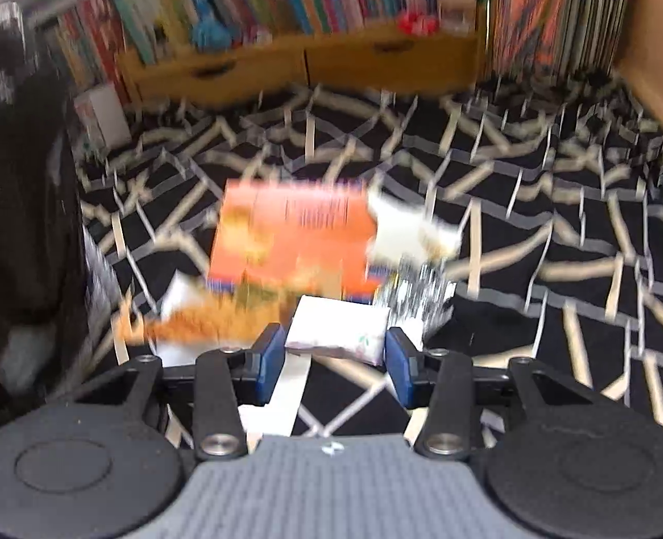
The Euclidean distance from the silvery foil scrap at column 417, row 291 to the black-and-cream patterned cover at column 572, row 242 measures one hundred fifty-five millimetres.
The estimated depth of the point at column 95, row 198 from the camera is four hundred three millimetres.
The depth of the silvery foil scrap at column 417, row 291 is two hundred sixty millimetres.
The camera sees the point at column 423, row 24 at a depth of four hundred eleven millimetres.
